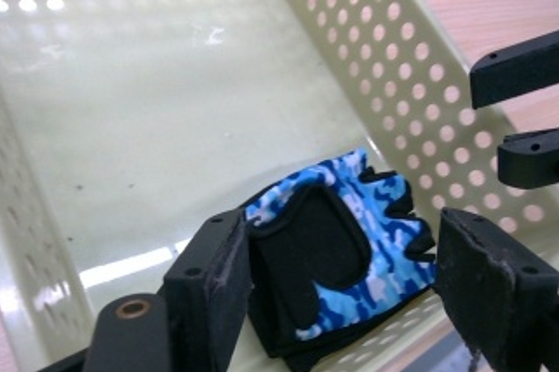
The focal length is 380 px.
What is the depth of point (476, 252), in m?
0.079
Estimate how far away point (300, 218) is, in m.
0.185
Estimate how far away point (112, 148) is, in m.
0.192
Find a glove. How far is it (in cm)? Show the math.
Pixel: (338, 239)
Edges: (279, 181), (375, 324)
Span in pixels = √((375 − 279)² + (324 − 181)²) = 172 px
True span ≈ 8.4 cm
Distance = focal length × true span / span in pixels = 380 × 8.4 / 172 = 18.6 cm
